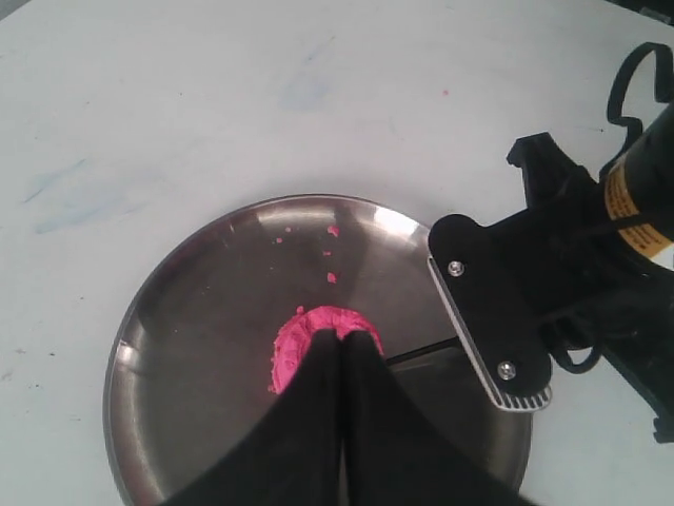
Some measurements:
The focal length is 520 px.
[request] Estimate the camera's range to the plate at (332, 276). [centimetres] Roughly is fine.
[reply] Roughly 38 cm.
[request] Estimate the camera's range to point (174, 201). [centimetres] Roughly is fine.
[reply] Roughly 41 cm.
[request] Estimate the camera's range to point (150, 319). [centimetres] Roughly is fine.
[reply] Roughly 34 cm.
[request] Estimate the camera's range to point (392, 337). [centimetres] Roughly is fine.
[reply] Roughly 35 cm.
[request] Estimate the camera's range to point (445, 335). [centimetres] Roughly is fine.
[reply] Roughly 36 cm.
[request] Estimate the camera's range to point (330, 111). [centimetres] Roughly is fine.
[reply] Roughly 47 cm.
